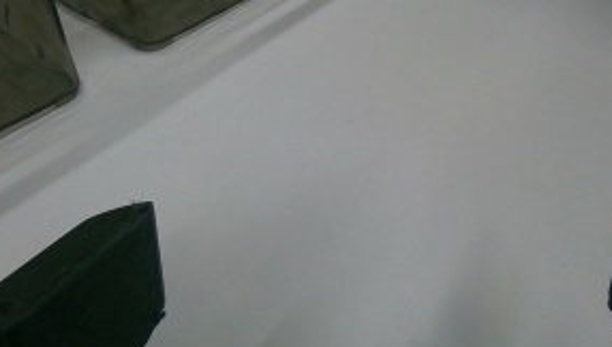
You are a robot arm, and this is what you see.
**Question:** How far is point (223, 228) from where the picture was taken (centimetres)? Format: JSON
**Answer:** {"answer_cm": 15.5}

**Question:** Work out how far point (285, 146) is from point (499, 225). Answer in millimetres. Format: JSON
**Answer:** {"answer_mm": 85}

